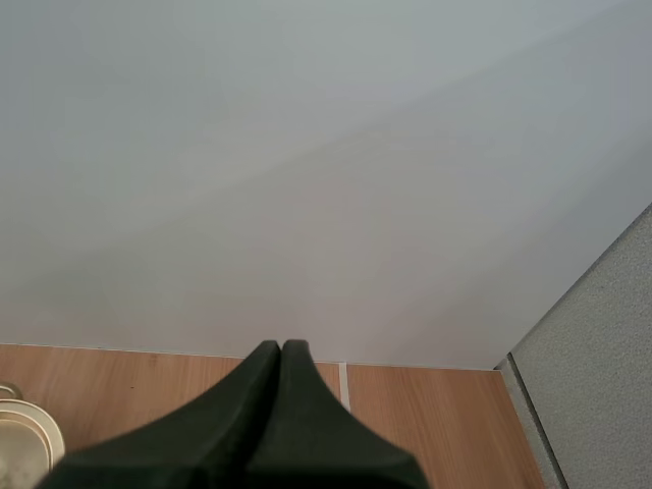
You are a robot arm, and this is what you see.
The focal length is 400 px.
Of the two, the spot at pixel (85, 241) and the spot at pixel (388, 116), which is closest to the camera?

the spot at pixel (388, 116)

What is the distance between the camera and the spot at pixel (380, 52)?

286 mm

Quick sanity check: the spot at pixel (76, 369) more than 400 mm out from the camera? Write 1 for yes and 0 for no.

1

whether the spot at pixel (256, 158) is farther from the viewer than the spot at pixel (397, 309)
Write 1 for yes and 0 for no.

0

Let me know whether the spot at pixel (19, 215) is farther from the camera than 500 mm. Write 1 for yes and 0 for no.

0

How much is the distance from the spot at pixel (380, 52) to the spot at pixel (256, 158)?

133 mm

